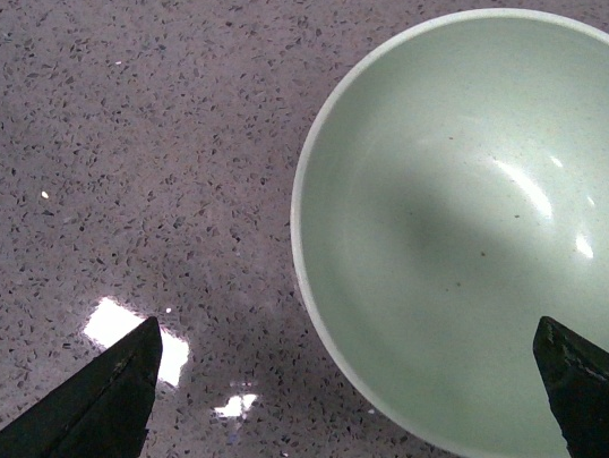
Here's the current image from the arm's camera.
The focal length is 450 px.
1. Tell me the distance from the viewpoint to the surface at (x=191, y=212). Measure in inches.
7.0 in
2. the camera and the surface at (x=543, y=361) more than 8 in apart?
no
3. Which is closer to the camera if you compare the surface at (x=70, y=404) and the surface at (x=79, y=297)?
the surface at (x=70, y=404)
